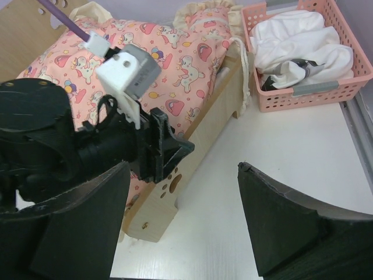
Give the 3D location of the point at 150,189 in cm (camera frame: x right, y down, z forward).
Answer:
(-5.2, 7.1, 32.8)

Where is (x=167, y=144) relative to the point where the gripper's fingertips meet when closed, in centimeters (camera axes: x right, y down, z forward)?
(-2.1, -1.3, 12.1)

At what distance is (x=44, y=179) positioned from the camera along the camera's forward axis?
0.632 ft

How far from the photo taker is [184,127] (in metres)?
0.39

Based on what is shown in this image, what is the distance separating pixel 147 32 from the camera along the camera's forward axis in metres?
0.43

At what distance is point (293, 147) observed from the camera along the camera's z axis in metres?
0.47

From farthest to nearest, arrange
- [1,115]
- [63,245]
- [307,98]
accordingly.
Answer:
[307,98] > [1,115] > [63,245]

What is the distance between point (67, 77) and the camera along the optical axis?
1.418ft

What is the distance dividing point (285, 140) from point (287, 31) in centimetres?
27.2

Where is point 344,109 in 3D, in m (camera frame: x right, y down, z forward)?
(0.337, -0.067, 0.482)

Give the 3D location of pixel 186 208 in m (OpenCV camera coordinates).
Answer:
(0.001, 0.135, 0.456)

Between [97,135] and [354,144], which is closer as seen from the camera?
[97,135]

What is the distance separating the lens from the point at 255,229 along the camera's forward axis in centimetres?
11.5

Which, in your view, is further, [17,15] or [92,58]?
[17,15]

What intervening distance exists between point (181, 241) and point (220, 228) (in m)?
0.08

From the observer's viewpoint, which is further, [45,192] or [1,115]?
[45,192]

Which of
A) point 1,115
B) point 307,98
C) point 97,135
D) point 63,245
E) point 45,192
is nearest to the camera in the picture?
point 63,245

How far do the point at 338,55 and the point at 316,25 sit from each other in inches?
5.29

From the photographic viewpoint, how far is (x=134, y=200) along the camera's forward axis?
0.35 m

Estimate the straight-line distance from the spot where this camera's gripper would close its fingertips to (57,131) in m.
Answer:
0.09

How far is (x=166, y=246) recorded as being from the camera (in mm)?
431

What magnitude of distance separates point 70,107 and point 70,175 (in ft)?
0.21

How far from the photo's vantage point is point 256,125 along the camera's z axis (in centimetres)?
50.9

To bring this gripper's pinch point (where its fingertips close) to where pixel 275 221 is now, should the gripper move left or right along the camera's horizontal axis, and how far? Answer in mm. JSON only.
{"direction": "right", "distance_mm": 37}

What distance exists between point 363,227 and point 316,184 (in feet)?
1.43

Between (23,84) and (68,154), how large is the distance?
0.06 m

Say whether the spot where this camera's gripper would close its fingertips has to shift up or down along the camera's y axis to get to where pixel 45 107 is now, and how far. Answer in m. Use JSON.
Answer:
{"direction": "up", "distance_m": 0.041}
